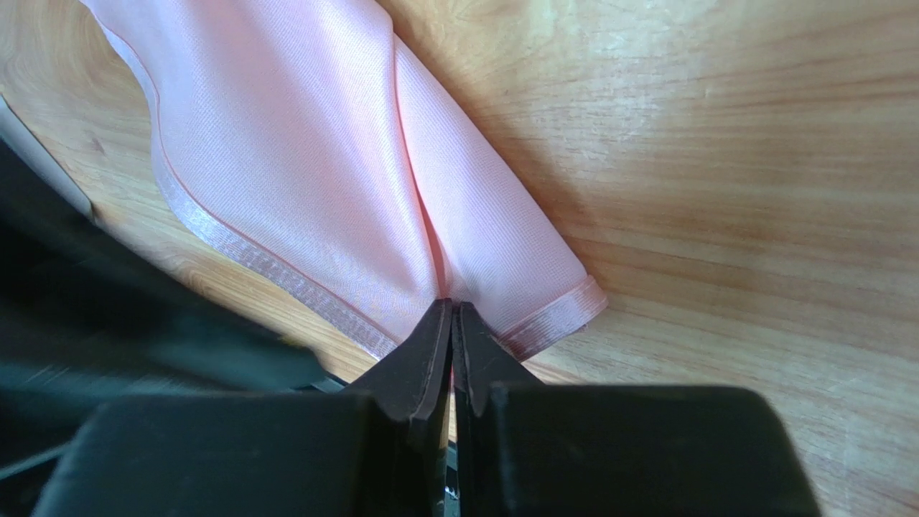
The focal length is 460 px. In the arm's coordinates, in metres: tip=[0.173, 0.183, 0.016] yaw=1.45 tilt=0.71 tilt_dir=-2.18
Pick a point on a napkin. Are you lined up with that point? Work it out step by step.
Napkin: at (324, 183)
Where the gripper would land if it went straight down: (465, 298)
Error right in the picture ≈ -0.045 m
Error up in the picture ≈ 0.035 m
Picture right, in the arm's axes = (cos(yaw), sin(yaw)) = (cos(1.45), sin(1.45)) = (0.121, 0.993)
Picture up, in the arm's axes = (-sin(yaw), cos(yaw)) = (-0.993, 0.121)
Move = error right × picture right + error up × picture up = -0.045 × (0.121, 0.993) + 0.035 × (-0.993, 0.121) = (-0.040, -0.040) m
New position = tip + move = (0.173, 0.183) + (-0.040, -0.040) = (0.133, 0.143) m
Distance to move = √((-0.040)² + (-0.040)²) = 0.057 m
Lined up (within 0.02 m)? 0.057 ≥ 0.02, so no
